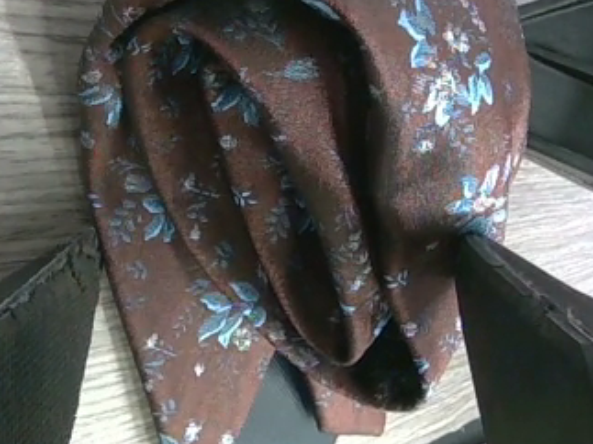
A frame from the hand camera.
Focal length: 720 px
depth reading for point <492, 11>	0.133 metres
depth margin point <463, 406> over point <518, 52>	0.155 metres
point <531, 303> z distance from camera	0.108 metres
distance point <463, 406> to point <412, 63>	0.215 metres
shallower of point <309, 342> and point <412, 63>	point <412, 63>
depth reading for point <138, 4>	0.115 metres
